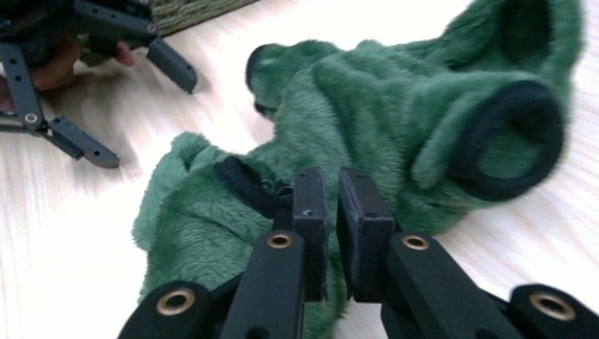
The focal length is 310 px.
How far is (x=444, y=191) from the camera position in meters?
0.133

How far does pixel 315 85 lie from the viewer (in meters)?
0.161

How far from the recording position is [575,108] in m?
0.196

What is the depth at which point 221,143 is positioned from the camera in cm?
21.0

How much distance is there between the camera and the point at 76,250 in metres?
0.174

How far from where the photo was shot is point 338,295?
4.61 inches

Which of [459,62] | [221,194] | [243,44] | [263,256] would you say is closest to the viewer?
[263,256]

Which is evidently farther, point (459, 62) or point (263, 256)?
point (459, 62)

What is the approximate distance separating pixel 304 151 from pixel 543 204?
13.1 centimetres

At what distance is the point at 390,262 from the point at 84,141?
7.64 inches

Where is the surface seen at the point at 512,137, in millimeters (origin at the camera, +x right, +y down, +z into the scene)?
(87, -13, 125)

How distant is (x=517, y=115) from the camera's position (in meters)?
0.119

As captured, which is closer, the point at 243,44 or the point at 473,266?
the point at 473,266

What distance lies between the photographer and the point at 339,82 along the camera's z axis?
0.154 m

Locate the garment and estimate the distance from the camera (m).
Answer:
(396, 99), 0.138 m

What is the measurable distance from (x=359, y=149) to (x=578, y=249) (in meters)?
0.117

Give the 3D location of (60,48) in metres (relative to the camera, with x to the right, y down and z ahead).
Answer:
(-0.182, -0.092, 0.232)

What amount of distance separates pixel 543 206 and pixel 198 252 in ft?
0.565
